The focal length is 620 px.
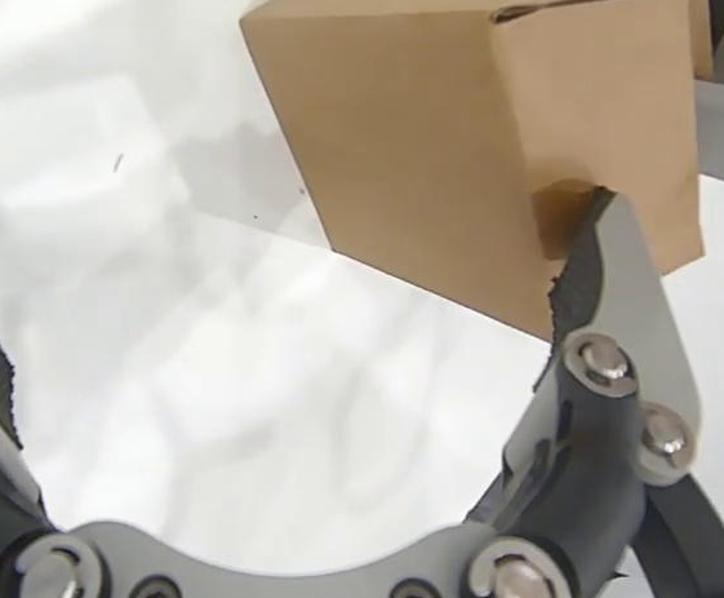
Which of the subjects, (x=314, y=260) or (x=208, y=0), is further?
(x=314, y=260)

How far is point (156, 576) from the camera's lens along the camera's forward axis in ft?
0.215

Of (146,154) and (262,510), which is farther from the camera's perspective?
(262,510)

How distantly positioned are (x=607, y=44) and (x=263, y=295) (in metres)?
0.114

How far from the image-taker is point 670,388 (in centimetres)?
9.4

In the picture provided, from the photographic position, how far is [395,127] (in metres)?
0.136

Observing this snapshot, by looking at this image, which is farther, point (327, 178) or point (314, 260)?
point (314, 260)

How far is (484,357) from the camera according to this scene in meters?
0.280

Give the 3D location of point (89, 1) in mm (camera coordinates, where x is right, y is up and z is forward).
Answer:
(-61, 66, 124)

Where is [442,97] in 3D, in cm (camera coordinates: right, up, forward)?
(1.6, 3.9, 12.0)

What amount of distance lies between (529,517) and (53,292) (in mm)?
117

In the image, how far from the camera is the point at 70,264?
143 millimetres

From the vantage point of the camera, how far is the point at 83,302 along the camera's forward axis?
0.488ft

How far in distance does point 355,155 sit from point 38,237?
7.9cm

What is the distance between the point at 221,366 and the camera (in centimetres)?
18.5

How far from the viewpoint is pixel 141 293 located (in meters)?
0.159

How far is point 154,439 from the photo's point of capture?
0.582 ft

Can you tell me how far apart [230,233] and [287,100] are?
41mm

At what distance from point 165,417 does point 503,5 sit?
13.8 centimetres

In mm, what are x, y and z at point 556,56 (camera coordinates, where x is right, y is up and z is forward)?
(36, 43, 110)

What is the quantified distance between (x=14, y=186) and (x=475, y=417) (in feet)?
0.714

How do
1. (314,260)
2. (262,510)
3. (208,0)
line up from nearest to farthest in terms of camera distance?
(208,0), (314,260), (262,510)

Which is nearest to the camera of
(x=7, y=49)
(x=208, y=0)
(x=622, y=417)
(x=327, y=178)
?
(x=622, y=417)
